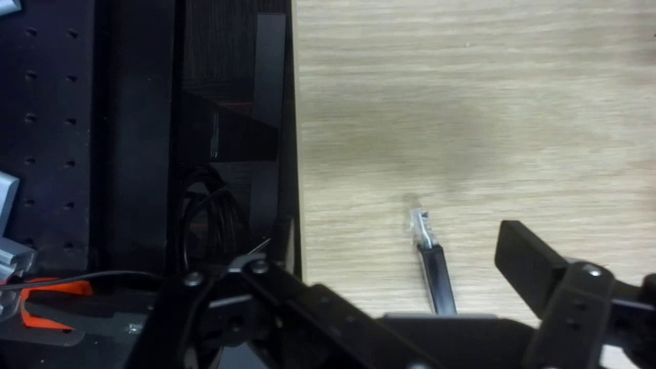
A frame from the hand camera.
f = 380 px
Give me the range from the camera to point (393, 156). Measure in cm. 19.3 centimeters
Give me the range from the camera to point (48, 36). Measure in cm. 20.9 centimeters
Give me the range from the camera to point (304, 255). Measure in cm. 19.7 centimeters
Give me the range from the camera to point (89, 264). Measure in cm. 21.9 centimeters
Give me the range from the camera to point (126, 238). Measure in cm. 22.6 centimeters
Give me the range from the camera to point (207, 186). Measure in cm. 34.3 centimeters
